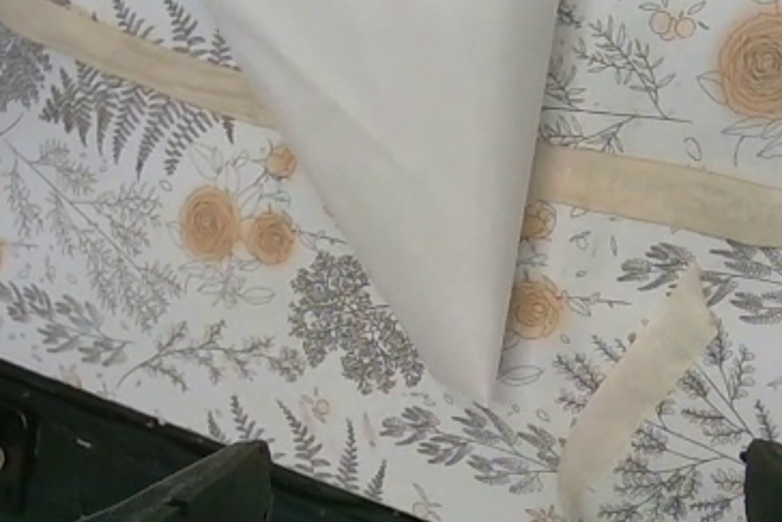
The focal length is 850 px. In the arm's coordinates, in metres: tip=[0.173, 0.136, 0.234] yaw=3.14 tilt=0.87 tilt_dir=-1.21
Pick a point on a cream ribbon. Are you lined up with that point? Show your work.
Cream ribbon: at (624, 187)
Where the gripper would land if it went straight down: (716, 357)
Offset right in the picture ≈ -0.040 m
Offset up in the picture ≈ 0.072 m
Picture right, in the arm's axes = (cos(yaw), sin(yaw)) = (cos(3.14), sin(3.14)) = (-1.000, 0.002)
Picture up, in the arm's axes = (-sin(yaw), cos(yaw)) = (-0.002, -1.000)
Move = offset right × picture right + offset up × picture up = -0.040 × (-1.000, 0.002) + 0.072 × (-0.002, -1.000) = (0.040, -0.072) m
Goal = tip + move = (0.173, 0.136) + (0.040, -0.072) = (0.213, 0.064) m
Length of the move = √(0.040² + (-0.072)²) = 0.082 m
Lined up (within 0.02 m)? 0.082 ≥ 0.02, so no
